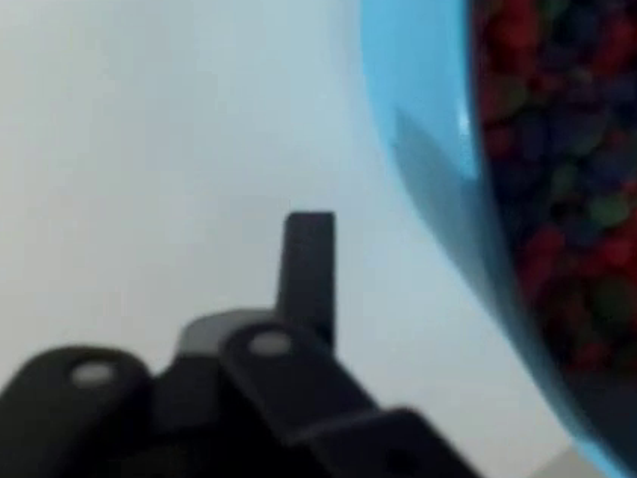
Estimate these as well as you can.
The surface at <87, 325> and the surface at <512, 159> sit about 8 cm from each other.
From where the picture was taken, the surface at <527, 93> is about 20 cm away.
Seen from the camera, the surface at <618, 191> lies at a depth of 20 cm.
The surface at <345, 428> sits 10 cm from the camera.
Between the surface at <441, 277> and the surface at <162, 120>, the greater distance from the camera belongs to the surface at <441, 277>.
Relative to the camera, the surface at <512, 159> sits at a depth of 20 cm.
The distance between the lens and the surface at <87, 325> is 18 cm.
